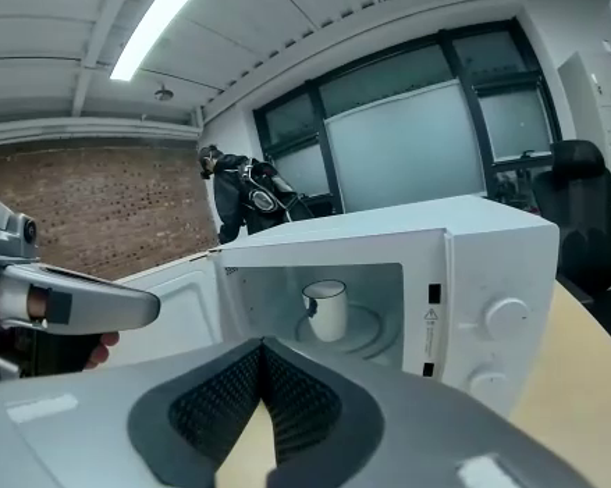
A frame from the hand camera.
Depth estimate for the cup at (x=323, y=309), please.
0.34 metres

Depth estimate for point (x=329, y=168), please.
2.52 metres

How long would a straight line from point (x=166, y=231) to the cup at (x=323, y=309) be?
3.00 metres

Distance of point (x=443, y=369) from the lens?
0.19 metres

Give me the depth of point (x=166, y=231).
2.56 metres

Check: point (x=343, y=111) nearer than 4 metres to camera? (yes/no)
yes

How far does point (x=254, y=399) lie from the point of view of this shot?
0.09 metres

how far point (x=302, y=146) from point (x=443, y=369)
2.82 metres

